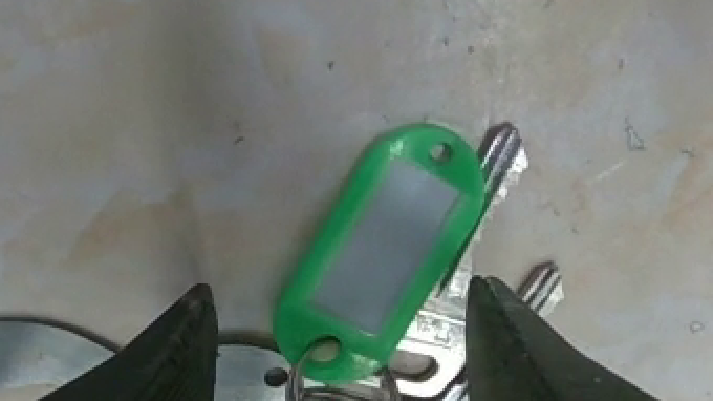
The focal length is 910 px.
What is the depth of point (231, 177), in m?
0.144
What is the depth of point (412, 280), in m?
0.156
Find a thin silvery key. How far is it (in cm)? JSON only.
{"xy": [439, 324], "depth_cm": 16.5}
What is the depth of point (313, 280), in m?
0.152
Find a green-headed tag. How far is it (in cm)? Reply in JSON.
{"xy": [401, 219], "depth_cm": 15.2}
